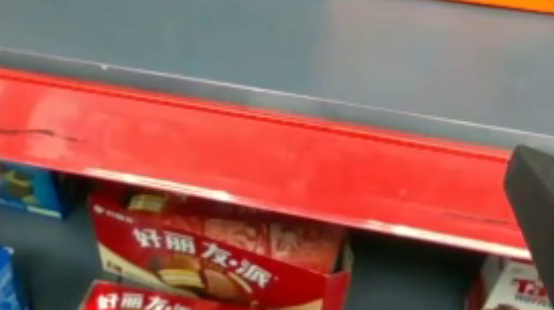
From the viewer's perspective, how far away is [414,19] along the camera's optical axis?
31.4cm

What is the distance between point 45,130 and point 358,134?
13.5 centimetres

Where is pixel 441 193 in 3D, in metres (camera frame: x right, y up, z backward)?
(0.063, -0.015, -0.267)

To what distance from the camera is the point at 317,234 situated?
1.952ft

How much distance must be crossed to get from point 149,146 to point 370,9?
4.84 inches

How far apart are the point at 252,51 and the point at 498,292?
0.416m

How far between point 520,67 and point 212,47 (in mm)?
130

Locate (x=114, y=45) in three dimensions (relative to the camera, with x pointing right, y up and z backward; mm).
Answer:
(-73, 49, -292)

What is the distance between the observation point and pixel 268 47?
295mm

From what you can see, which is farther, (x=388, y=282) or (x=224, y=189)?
(x=388, y=282)

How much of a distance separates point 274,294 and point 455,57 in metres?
0.371

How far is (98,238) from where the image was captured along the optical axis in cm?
64.1

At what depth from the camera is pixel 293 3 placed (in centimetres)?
32.2

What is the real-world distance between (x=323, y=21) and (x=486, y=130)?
92mm

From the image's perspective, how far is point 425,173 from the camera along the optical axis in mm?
264

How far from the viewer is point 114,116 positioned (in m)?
0.278

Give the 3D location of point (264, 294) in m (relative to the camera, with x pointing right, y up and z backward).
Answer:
(-0.013, -0.131, -0.618)

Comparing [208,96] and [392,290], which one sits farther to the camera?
[392,290]

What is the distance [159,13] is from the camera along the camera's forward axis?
12.30 inches

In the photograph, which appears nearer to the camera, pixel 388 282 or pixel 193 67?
pixel 193 67

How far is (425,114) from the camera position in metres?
0.265
